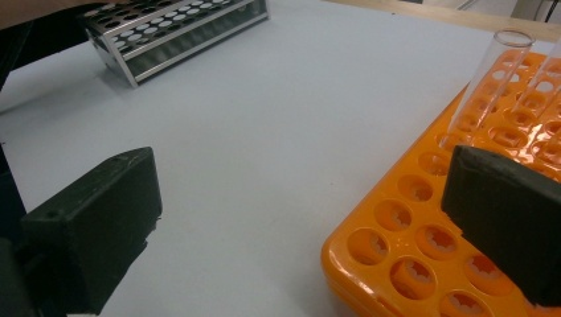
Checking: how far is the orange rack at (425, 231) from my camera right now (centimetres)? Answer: 14.0 cm
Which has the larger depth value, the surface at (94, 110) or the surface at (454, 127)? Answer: the surface at (94, 110)
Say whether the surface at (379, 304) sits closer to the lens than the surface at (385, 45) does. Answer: yes
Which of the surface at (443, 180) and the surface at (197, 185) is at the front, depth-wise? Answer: the surface at (443, 180)
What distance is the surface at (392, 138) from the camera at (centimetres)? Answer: 25.1 cm
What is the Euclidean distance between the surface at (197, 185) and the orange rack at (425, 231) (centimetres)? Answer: 17.5 cm
